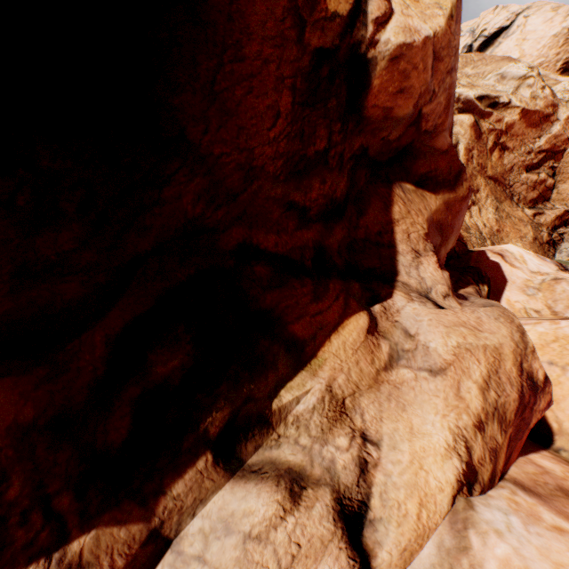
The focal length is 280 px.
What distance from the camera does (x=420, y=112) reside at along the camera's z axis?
5.28 m

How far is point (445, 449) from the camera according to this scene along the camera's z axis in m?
3.34

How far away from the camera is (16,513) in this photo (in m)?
2.21

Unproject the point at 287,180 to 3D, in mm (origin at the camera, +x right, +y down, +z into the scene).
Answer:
(48, -1619, 4410)

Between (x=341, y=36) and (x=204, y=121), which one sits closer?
(x=204, y=121)

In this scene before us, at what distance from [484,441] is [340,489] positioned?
6.63 ft

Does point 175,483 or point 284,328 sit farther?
point 284,328

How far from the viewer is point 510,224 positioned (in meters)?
16.6

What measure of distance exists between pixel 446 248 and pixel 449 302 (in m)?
2.28

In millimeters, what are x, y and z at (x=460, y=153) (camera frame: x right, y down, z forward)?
(9392, -6979, 15141)

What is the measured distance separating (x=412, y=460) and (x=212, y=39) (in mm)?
5472

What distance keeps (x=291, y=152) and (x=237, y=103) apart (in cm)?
101

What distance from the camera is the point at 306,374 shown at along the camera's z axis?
3455 mm

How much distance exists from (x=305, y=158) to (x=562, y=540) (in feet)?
17.7

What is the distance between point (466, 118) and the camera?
48.8ft

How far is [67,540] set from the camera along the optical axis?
2270 millimetres

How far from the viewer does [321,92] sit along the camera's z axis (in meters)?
4.30

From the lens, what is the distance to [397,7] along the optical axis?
15.3ft

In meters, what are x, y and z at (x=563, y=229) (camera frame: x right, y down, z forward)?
(17.33, -3.40, 17.69)

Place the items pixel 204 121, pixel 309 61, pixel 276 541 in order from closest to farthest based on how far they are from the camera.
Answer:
pixel 276 541 → pixel 204 121 → pixel 309 61

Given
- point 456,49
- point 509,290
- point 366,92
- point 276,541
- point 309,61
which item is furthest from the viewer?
point 509,290

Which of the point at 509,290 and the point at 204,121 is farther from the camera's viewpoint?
the point at 509,290

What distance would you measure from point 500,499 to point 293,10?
658 cm
